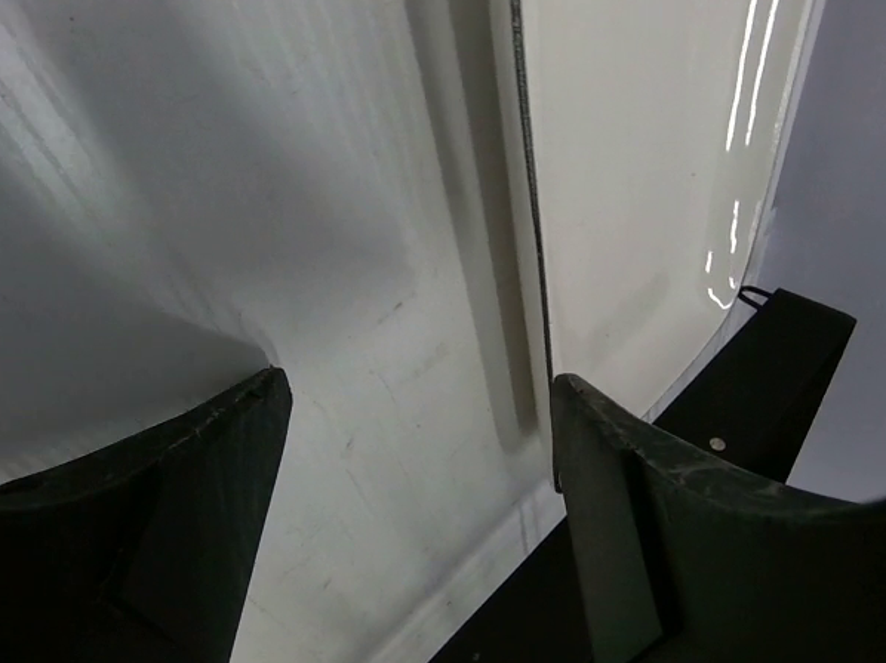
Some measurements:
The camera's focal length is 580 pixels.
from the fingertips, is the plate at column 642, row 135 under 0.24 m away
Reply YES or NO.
YES
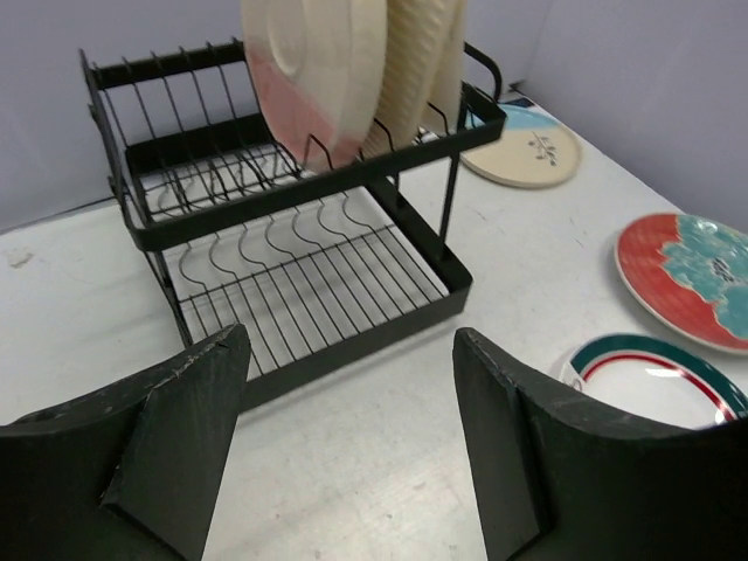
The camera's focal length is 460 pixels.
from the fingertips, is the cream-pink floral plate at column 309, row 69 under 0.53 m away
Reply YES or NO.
YES
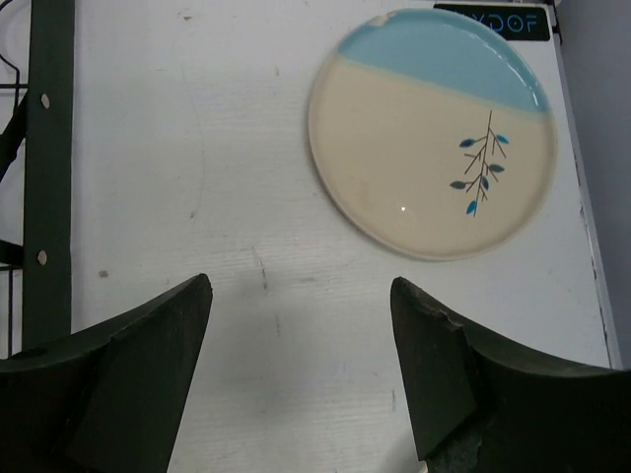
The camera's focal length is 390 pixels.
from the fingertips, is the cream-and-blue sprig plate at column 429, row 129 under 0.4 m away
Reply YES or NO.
YES
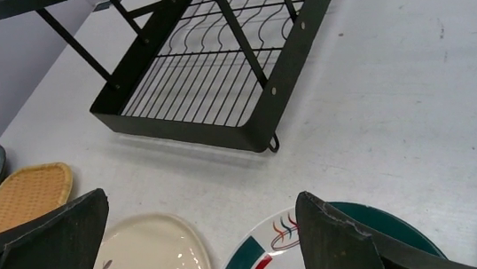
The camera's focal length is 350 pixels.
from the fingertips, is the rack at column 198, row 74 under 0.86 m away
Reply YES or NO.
YES
